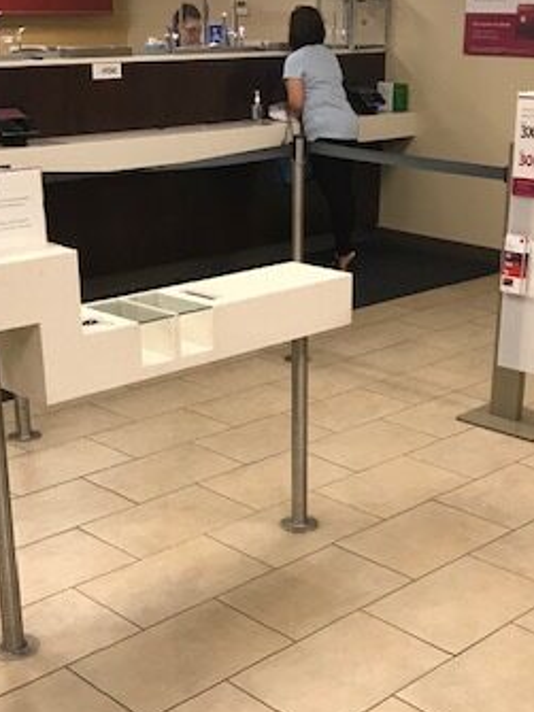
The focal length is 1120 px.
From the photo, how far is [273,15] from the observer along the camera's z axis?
26.9ft

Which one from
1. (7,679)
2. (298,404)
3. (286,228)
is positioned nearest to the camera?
(7,679)

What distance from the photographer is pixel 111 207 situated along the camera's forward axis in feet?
20.5

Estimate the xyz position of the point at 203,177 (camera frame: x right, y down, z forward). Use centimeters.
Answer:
(-37, -104, 664)

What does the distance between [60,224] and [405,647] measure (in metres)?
3.73

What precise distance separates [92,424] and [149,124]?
2258 millimetres

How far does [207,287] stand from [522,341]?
1643 mm

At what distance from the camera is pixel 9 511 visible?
112 inches

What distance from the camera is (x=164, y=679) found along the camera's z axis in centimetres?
279

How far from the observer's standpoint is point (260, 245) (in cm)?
706

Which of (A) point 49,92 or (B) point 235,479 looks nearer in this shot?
(B) point 235,479

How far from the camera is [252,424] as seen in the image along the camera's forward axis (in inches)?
180

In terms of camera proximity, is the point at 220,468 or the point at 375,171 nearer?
the point at 220,468

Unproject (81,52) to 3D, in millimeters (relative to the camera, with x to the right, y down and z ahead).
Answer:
(-979, -1602, 6085)

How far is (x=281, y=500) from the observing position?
3.83 meters

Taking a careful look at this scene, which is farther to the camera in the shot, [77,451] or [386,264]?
[386,264]

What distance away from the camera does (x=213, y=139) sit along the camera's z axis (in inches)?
243

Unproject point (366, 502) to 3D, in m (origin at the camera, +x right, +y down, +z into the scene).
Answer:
(0.34, 0.51, 3.82)

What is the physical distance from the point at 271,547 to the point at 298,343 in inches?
25.6

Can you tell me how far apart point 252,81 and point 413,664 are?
4530 mm

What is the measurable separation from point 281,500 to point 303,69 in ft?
10.1

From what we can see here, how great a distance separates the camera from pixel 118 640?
2966 mm

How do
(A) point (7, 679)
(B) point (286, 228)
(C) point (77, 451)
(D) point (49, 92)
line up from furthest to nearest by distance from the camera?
1. (B) point (286, 228)
2. (D) point (49, 92)
3. (C) point (77, 451)
4. (A) point (7, 679)
